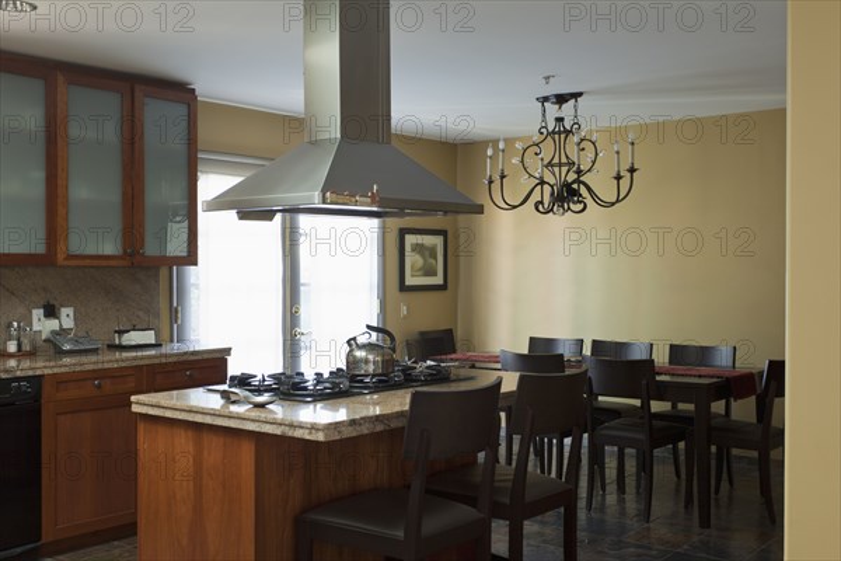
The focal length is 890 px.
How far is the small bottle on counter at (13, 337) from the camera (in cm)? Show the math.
Opposite edges: (14, 320), (13, 353)
Actual span ≈ 17.4 cm
Apparent span = sqrt((14 - 13)^2 + (353 - 320)^2) = 33 px
Distance from the camera = focal length * actual span / apparent span = 890 * 17.4 / 33 = 469.3 cm
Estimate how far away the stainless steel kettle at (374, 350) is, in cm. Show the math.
Opposite edges: (370, 324), (370, 376)
Actual span ≈ 21.6 cm
Apparent span = 376 - 324 = 52 px
Distance from the camera = focal length * actual span / apparent span = 890 * 21.6 / 52 = 369.7 cm
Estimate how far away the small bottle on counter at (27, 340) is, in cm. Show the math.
Opposite edges: (24, 324), (24, 352)
Actual span ≈ 14.8 cm
Apparent span = 352 - 324 = 28 px
Distance from the camera = focal length * actual span / apparent span = 890 * 14.8 / 28 = 470.4 cm
